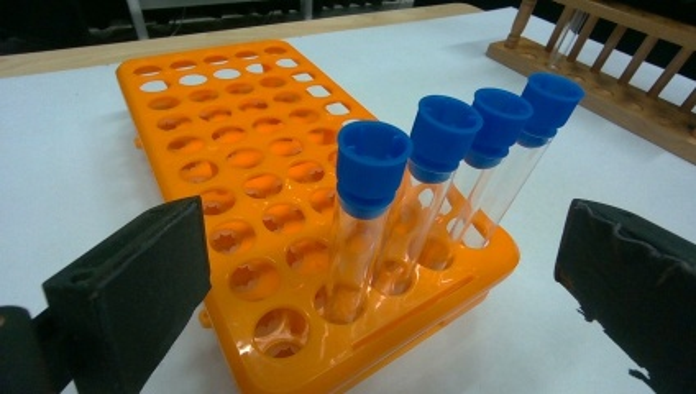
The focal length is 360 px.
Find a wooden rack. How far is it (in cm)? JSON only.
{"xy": [660, 119], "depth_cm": 33.1}
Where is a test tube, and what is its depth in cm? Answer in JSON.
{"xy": [375, 146], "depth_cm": 8.0}
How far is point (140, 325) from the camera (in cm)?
6.2
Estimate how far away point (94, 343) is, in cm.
5.4
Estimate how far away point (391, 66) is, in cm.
38.4
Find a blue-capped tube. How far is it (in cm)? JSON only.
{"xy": [552, 94], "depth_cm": 10.3}
